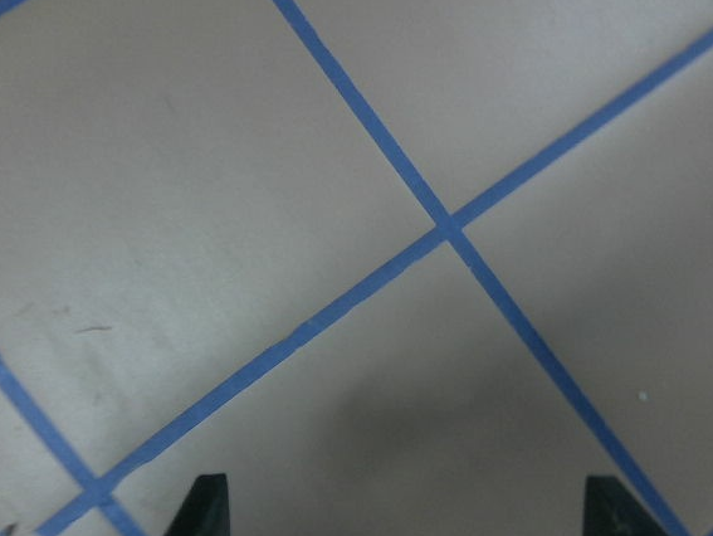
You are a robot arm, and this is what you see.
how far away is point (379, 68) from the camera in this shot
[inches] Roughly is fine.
approximately 13 inches
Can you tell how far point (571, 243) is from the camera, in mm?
approximately 340 millimetres
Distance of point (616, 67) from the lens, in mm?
approximately 349 millimetres
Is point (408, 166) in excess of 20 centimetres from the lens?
yes
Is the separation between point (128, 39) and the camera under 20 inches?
yes
